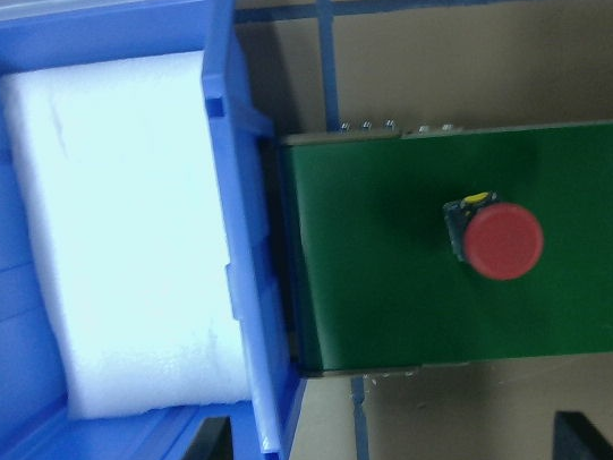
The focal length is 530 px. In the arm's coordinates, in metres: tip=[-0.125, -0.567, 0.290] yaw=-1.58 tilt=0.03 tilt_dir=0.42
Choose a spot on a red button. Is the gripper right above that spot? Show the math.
Red button: pixel (504, 235)
Going straight down, the gripper lands at: (372, 298)
Gap right in the image ≈ 0.072 m
Gap up in the image ≈ 0.047 m
Image right, in the arm's axes = (cos(yaw), sin(yaw)) = (cos(-1.58), sin(-1.58)) = (-0.009, -1.000)
Image up, in the arm's axes = (-sin(yaw), cos(yaw)) = (1.000, -0.009)
Move = gap right × image right + gap up × image up = 0.072 × (-0.009, -1.000) + 0.047 × (1.000, -0.009) = (0.046, -0.072) m
Goal = tip + move = (-0.125, -0.567) + (0.046, -0.072) = (-0.079, -0.639) m
Length of the move = √(0.046² + (-0.072)²) = 0.085 m
Lined up (within 0.02 m)? 0.085 ≥ 0.02, so no
